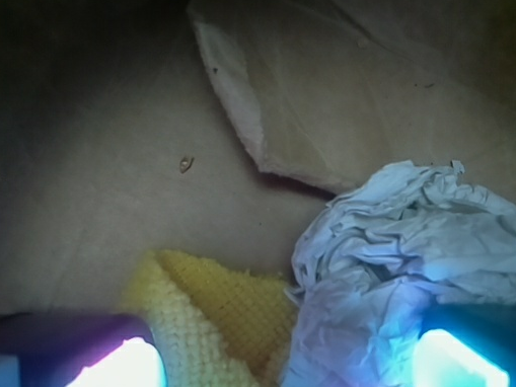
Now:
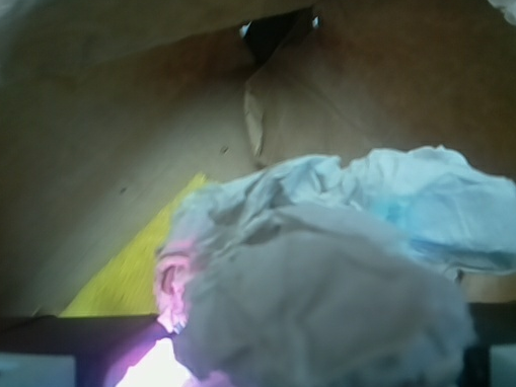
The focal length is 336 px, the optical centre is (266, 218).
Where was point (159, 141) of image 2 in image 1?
[45, 190]
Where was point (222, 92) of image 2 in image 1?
[144, 51]
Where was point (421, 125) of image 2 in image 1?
[508, 20]
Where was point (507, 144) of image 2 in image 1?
out of view
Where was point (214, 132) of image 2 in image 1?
[154, 134]
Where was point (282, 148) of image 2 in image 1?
[299, 125]
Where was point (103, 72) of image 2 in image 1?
out of view
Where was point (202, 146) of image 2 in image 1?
[139, 170]
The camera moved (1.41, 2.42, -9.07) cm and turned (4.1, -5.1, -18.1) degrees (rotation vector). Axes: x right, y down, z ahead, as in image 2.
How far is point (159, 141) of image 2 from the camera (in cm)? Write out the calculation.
Match in image 1: (45, 190)
Lens distortion: too large to triangulate
Estimated depth: about 17.1 cm
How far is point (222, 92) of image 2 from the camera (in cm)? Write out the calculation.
Match in image 1: (144, 51)
Lens distortion: too large to triangulate
Estimated depth: about 18.4 cm
